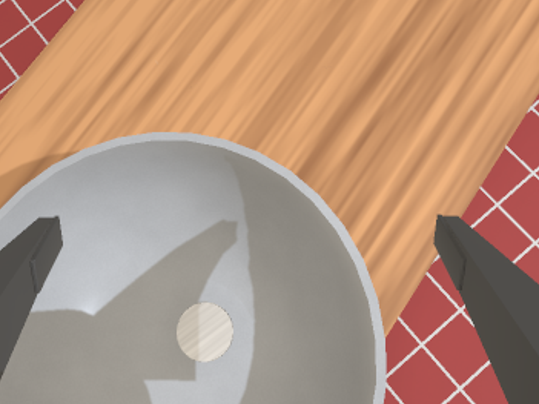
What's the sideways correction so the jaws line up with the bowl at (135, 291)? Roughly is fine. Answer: For the bowl: 0.05 meters left.
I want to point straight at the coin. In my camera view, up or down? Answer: Go down.
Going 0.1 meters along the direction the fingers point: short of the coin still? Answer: No
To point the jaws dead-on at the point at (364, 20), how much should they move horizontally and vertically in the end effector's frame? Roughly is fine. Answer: Roughly 0.05 meters right and 0.02 meters up.
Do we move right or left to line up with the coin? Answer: Left for the coin.
